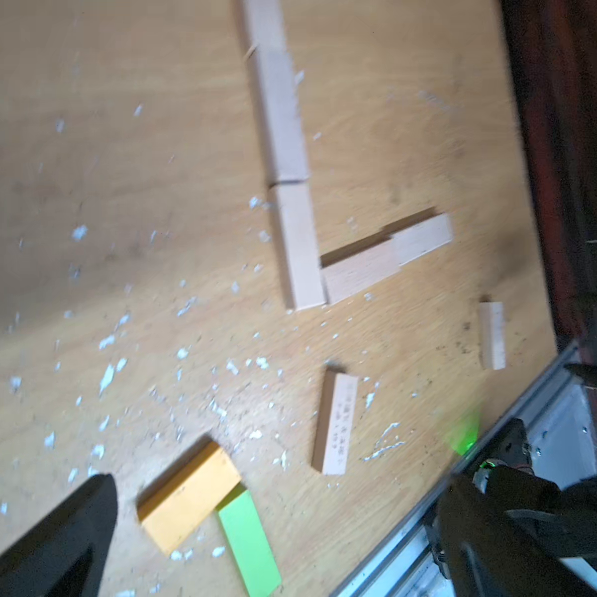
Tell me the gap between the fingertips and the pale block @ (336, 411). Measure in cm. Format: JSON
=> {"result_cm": 19}
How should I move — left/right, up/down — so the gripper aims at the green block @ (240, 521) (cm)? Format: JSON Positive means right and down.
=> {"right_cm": -2, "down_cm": 14}
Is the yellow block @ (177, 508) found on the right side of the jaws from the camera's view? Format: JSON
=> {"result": false}
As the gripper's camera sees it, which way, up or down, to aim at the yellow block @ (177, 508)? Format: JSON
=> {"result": "down"}
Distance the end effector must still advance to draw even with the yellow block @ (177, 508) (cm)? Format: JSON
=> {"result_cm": 7}
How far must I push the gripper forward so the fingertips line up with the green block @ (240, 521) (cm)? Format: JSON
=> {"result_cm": 8}
